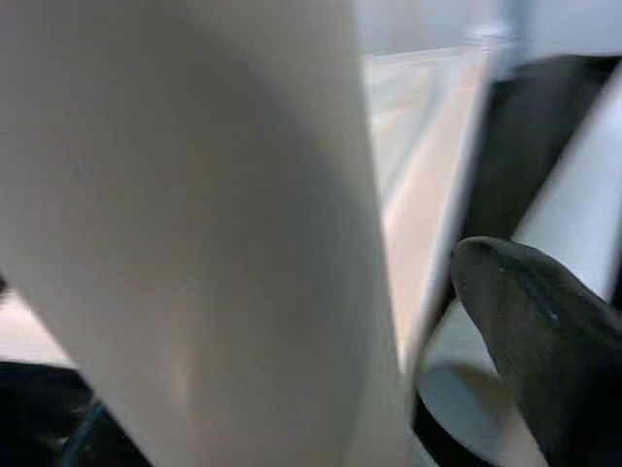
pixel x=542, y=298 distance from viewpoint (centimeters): 7
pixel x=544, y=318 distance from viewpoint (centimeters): 7
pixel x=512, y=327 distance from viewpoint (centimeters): 7
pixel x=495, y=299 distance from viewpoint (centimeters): 8
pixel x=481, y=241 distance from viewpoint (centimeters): 9
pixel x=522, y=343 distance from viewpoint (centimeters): 7
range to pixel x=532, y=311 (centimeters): 7
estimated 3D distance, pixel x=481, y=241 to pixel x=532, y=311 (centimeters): 2
